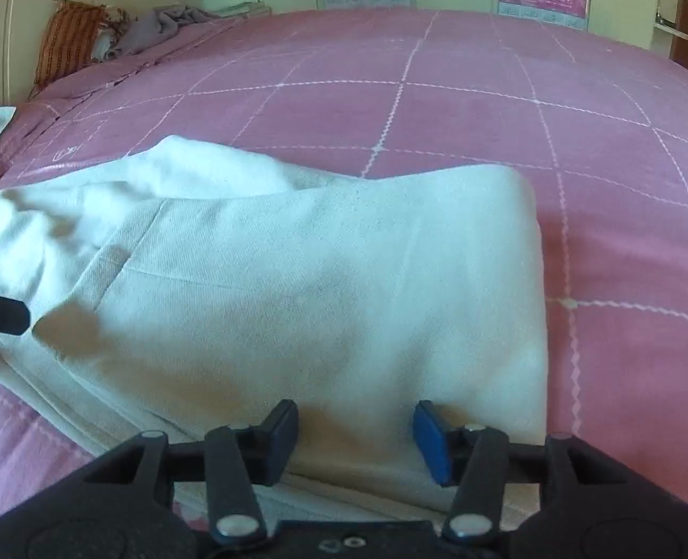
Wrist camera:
point column 296, row 229 depth: 226 mm.
range delta point column 50, row 148 minus point column 21, row 356: 315 mm.
point column 437, row 126 to point column 573, row 122 dist: 153 mm.
